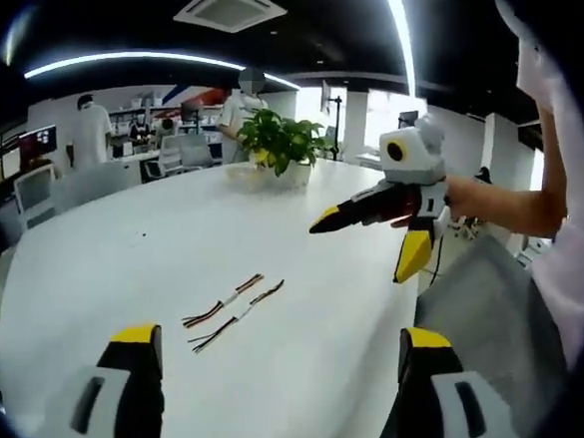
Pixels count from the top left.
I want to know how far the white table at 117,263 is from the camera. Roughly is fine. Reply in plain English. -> Close to 31 centimeters.
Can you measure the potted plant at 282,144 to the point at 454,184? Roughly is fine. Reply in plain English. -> I get 62 centimeters.
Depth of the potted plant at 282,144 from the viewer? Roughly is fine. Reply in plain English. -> Approximately 73 centimeters.
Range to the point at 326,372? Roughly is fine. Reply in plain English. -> 19 centimeters.
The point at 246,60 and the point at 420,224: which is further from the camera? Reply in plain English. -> Farther: the point at 246,60
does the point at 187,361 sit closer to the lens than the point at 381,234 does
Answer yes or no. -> Yes
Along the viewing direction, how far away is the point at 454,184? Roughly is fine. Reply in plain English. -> The camera is 21 centimeters from the point at 454,184.
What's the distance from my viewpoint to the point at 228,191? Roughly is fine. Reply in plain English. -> It's about 78 centimeters away.
